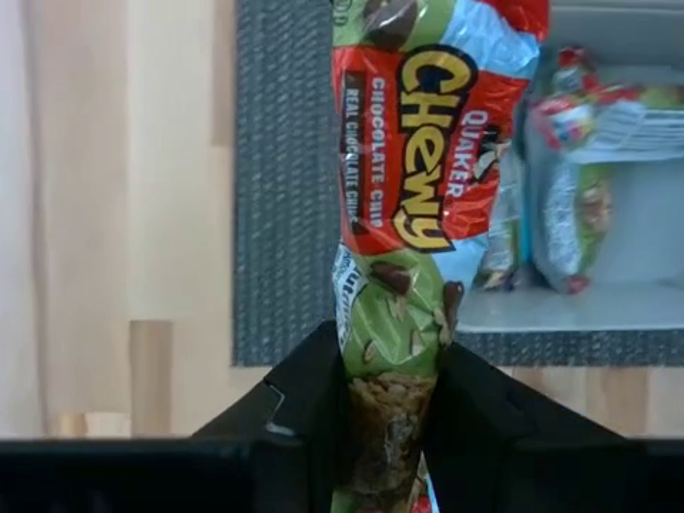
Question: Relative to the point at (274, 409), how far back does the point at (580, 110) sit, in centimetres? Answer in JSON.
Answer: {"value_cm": 13.4}

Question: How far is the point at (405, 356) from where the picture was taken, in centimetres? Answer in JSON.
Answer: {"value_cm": 7.6}

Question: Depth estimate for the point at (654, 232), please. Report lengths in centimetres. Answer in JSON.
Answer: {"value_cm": 26.8}

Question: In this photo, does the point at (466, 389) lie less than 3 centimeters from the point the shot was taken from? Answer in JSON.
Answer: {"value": false}

